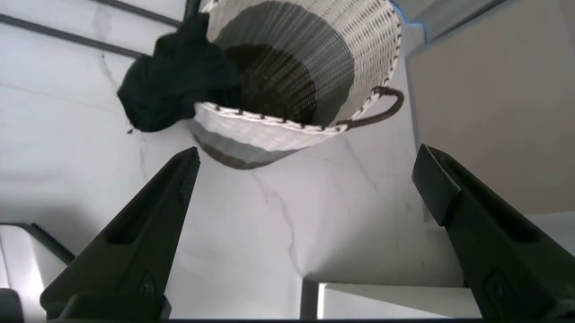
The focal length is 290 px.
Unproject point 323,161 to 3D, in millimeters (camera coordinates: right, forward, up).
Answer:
(133, 989, 3)

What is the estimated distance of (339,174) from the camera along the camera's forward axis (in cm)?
100.4

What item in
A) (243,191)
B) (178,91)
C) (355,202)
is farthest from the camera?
(355,202)

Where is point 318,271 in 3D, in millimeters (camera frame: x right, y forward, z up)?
(104, 888, -333)

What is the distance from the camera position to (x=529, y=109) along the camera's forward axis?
0.905m

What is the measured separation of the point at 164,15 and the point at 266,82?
1.165ft

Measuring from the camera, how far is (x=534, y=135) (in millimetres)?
888

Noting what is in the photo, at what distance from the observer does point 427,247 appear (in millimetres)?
1116

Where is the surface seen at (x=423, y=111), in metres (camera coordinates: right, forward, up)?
(0.583, 1.211, 0.215)

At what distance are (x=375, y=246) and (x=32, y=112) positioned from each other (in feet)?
3.416

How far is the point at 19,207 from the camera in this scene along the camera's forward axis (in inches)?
24.46

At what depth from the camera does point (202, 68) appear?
403mm

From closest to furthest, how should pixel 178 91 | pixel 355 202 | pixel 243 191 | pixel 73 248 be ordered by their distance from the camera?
pixel 178 91, pixel 73 248, pixel 243 191, pixel 355 202

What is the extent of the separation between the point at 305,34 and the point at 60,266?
2.339 ft

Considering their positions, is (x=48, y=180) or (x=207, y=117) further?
(x=48, y=180)

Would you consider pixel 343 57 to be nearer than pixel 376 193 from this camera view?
Yes

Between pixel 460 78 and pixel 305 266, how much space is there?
912mm

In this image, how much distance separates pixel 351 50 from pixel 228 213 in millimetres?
543

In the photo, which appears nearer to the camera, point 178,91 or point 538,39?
point 178,91

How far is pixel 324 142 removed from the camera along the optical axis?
39.60 inches

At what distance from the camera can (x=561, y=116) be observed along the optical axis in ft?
2.753

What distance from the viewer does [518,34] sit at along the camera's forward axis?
959mm

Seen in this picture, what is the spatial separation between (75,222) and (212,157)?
1.139ft
